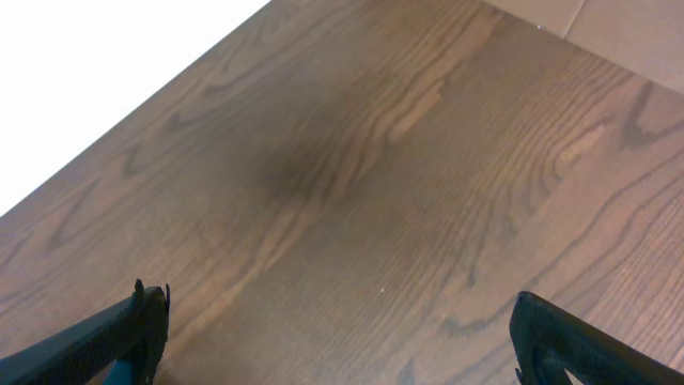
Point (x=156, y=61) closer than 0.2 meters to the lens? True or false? False
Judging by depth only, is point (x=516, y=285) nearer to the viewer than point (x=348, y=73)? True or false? True
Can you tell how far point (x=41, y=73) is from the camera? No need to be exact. 0.43 meters
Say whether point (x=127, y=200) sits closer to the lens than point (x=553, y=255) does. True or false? False
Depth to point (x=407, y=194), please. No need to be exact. 0.42 meters
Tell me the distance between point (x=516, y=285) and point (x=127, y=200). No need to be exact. 0.50 meters
